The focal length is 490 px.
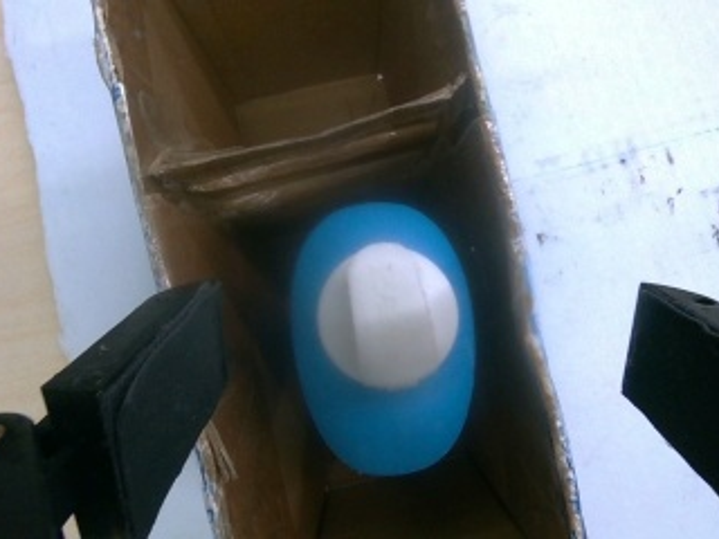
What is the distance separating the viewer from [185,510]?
302 mm

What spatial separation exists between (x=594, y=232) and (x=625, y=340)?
0.071 m

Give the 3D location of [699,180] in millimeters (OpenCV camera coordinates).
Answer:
(223, -58, 310)

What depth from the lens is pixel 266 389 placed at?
20.6 centimetres

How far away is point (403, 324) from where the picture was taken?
107 millimetres

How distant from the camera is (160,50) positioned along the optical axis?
0.614 feet

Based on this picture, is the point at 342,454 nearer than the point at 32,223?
Yes

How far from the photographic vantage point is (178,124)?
0.559 feet

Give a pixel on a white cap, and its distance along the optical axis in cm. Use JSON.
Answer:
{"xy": [387, 315], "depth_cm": 10.6}

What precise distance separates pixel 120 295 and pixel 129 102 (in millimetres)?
195

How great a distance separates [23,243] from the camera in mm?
326

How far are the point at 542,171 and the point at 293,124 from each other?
0.534 ft

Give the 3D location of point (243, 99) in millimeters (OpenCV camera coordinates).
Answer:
(-72, -105, 305)

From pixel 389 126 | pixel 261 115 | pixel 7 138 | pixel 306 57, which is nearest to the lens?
pixel 389 126

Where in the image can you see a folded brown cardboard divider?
(306, 151)

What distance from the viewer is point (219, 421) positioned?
14.6cm

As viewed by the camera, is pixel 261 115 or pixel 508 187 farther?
pixel 261 115

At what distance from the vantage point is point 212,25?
0.227 m

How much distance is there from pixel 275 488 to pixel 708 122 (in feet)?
1.131
